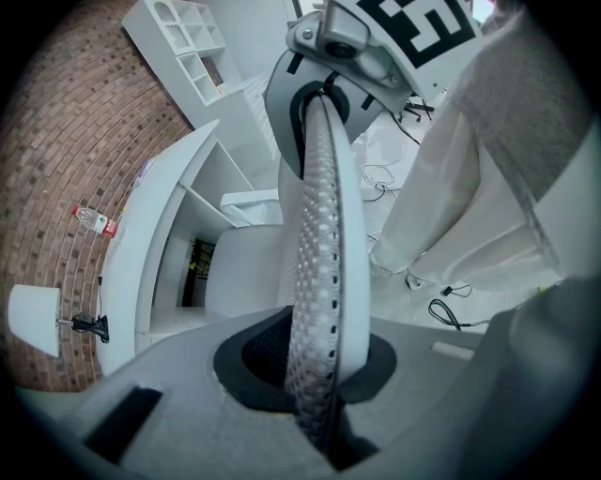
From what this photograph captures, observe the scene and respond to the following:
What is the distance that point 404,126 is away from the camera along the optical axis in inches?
49.84

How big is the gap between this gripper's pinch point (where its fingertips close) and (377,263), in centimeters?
73.3

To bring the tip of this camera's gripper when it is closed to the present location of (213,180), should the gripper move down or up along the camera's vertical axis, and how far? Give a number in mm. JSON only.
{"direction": "up", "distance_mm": 416}

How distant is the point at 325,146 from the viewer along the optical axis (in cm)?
8.5

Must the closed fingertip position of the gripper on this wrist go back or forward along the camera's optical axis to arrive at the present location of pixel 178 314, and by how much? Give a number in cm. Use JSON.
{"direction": "forward", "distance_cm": 44.0}

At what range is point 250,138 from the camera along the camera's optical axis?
1.124 metres

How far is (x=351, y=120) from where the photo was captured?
0.095 metres

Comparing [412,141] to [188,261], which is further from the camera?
[412,141]

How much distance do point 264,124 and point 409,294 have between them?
1791 millimetres

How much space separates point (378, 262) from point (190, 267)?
4.558ft

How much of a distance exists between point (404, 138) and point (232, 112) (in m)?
1.747

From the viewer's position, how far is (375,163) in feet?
3.636

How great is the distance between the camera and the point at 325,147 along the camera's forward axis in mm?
84

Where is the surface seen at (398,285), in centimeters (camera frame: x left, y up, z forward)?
(-58.5, -29.3, 72.2)

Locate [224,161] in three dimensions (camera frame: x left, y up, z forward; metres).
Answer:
(0.412, 0.410, 0.669)

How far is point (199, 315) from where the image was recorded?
652 mm

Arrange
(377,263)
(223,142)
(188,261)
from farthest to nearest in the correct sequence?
1. (223,142)
2. (188,261)
3. (377,263)

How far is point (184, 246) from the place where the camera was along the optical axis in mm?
786

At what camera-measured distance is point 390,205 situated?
93.7cm

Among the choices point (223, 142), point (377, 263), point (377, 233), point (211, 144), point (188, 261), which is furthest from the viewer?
point (223, 142)

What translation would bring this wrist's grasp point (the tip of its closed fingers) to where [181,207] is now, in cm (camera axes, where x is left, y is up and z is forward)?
(56.8, 19.0, 43.8)

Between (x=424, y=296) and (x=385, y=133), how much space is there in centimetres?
166.2

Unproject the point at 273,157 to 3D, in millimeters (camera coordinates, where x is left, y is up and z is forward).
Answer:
(282, 845, 1374)

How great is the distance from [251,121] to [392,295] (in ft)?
5.433

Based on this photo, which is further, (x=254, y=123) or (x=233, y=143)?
(x=233, y=143)

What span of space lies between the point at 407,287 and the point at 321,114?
95.9cm
